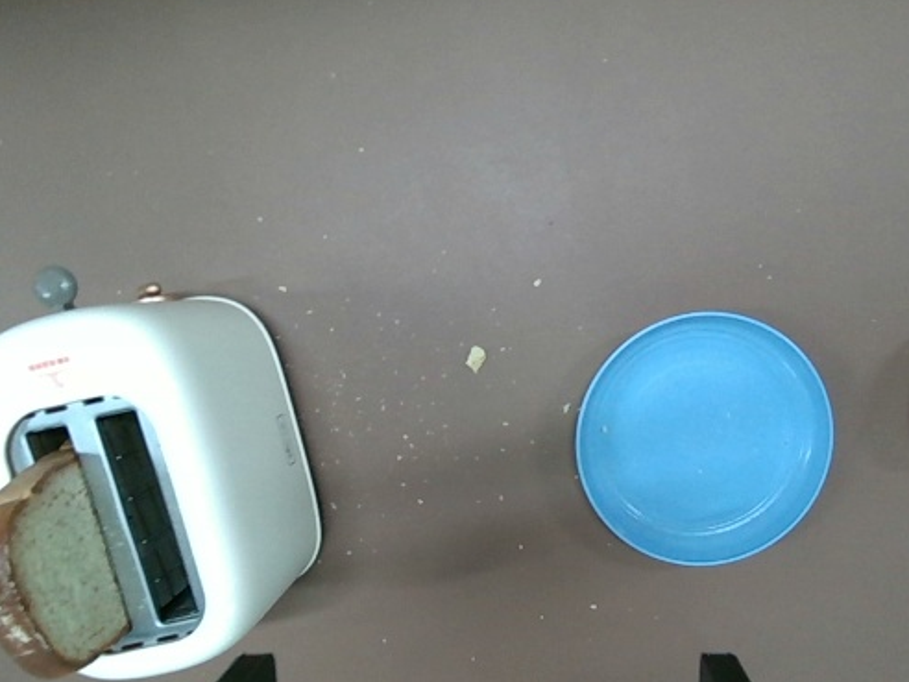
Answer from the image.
Distance of the blue plate from the lens (meters)?
Answer:
0.567 m
how wide would u say the blue plate is
(Unit: meters)
Answer:
0.199 m
What's the camera depth reading for the toast slice at x=39, y=564 (meters)?
Answer:
0.361 m
